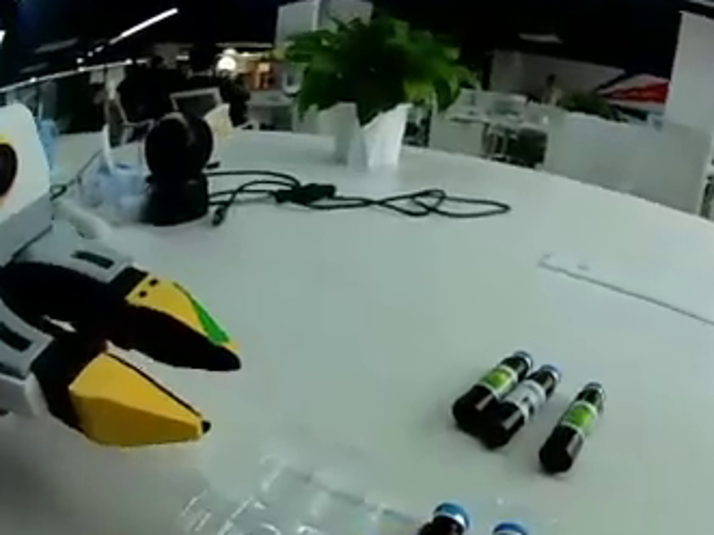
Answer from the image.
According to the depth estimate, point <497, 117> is 4460mm from the camera.
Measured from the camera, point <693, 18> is 3585mm away.
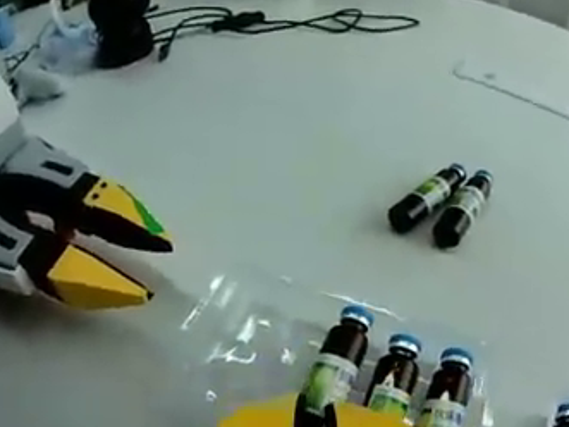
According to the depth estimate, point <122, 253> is 216mm from the camera.
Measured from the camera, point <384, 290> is 182mm away.
